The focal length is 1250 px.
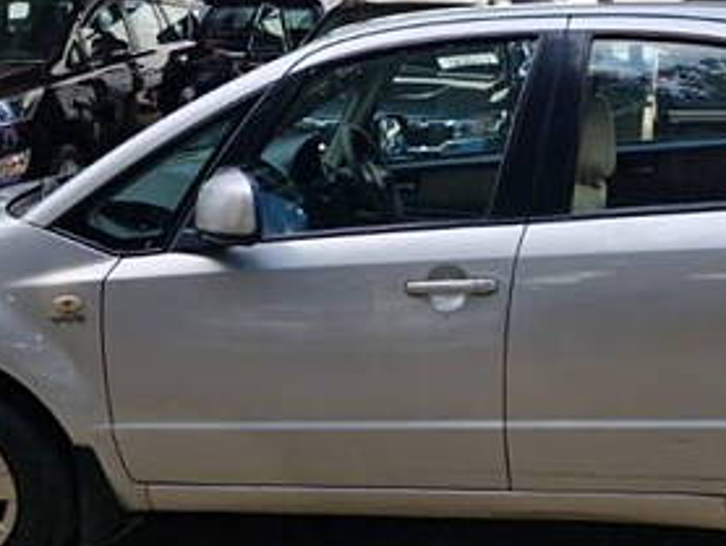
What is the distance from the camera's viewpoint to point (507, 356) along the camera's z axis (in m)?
3.19

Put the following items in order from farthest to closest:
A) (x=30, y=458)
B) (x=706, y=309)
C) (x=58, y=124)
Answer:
1. (x=58, y=124)
2. (x=30, y=458)
3. (x=706, y=309)

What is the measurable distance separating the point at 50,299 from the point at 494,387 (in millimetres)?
1231

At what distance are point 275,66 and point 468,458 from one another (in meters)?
1.22

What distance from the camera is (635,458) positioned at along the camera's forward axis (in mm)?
3195

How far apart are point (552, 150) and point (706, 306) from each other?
584 millimetres

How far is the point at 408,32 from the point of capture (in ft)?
11.5

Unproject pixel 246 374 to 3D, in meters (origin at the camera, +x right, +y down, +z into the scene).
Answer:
(-0.30, 0.27, 3.40)

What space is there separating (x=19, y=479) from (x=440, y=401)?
1220 mm

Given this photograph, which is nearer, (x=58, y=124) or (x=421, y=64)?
(x=421, y=64)

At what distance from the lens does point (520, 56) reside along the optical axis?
3.39m

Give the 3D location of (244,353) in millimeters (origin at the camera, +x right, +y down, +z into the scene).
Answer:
(-311, 215, 3387)

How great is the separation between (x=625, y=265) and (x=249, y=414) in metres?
1.09

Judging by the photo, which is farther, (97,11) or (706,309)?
(97,11)

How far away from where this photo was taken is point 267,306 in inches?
132

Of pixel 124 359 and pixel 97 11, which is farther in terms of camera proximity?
pixel 97 11

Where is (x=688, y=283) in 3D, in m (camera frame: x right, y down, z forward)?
(0.81, 0.03, 3.05)

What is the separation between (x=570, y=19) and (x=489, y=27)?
22 centimetres

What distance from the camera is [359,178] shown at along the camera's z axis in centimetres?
371

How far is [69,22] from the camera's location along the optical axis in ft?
30.7

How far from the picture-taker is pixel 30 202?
385cm

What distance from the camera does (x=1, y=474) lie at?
363 centimetres

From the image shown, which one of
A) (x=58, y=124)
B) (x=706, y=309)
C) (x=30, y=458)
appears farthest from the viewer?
(x=58, y=124)
